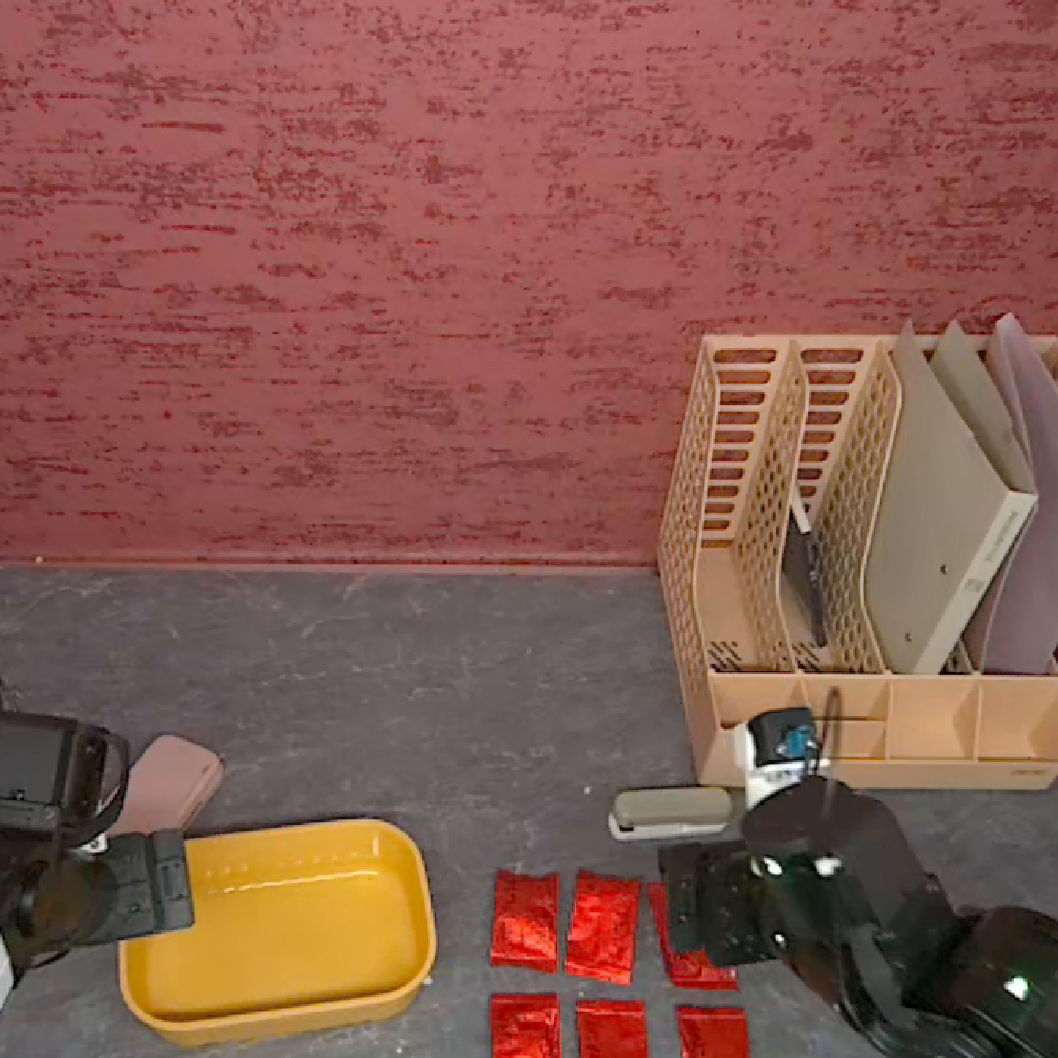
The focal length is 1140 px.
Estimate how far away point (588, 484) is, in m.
1.192
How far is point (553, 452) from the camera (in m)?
1.156
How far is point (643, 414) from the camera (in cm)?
112.4
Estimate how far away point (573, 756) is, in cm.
108.3
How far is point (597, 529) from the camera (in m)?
1.238
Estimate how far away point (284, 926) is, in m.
0.971
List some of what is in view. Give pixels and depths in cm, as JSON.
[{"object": "lilac file folder", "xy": [1038, 610], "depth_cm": 102.8}]
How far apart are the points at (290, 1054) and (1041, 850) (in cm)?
69.2
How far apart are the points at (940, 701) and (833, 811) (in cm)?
59.2
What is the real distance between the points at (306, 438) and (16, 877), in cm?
68.3
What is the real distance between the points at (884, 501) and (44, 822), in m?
0.805
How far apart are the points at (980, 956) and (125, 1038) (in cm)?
65.0
